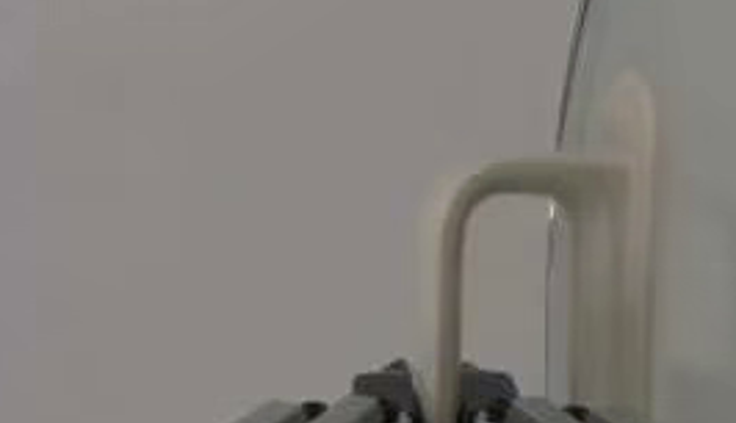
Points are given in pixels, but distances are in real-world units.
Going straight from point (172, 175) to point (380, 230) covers 13.6 centimeters.
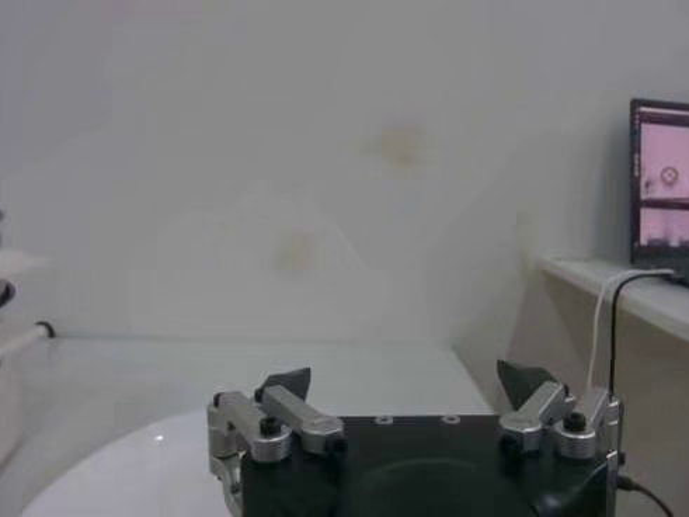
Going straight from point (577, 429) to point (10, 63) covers 83.6 centimeters.
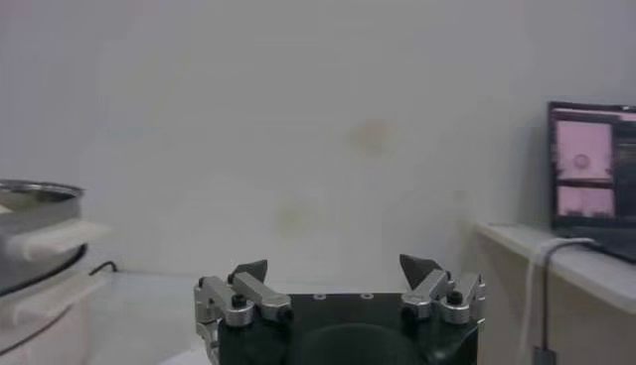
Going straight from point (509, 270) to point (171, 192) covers 74.4 centimeters.
